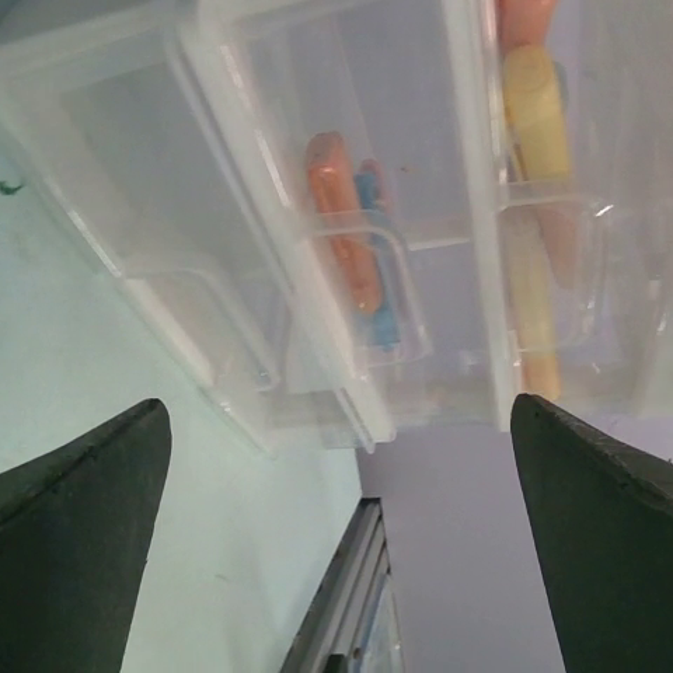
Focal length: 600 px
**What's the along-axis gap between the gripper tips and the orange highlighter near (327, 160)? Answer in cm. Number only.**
7.3

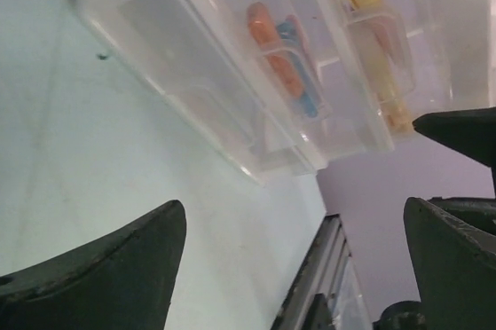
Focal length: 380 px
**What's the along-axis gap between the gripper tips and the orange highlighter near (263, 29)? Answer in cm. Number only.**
13.3

